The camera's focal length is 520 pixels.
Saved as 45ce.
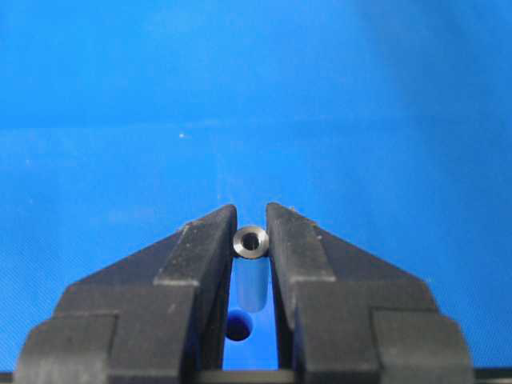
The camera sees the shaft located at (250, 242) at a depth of 15.6 centimeters.
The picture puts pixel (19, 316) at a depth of 25.6 centimeters.
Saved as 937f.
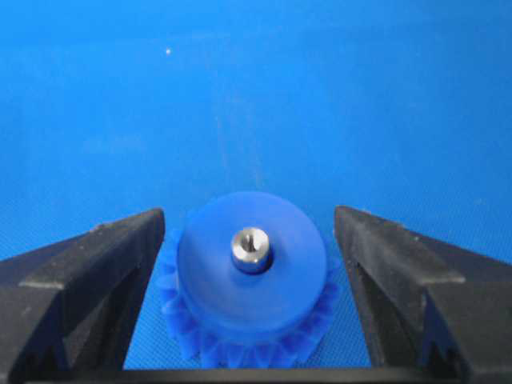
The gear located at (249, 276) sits 15.6 centimeters from the camera.
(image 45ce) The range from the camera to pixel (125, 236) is 28.5 centimeters.
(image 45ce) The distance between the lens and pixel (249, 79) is 35.8 centimeters.
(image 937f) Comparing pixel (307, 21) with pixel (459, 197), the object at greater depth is pixel (307, 21).
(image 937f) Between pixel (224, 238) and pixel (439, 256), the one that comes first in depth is pixel (439, 256).
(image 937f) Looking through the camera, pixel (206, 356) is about 16.0 centimeters away.
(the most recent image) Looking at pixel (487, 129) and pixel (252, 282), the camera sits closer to pixel (252, 282).
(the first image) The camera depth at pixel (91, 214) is 29.1 centimeters.
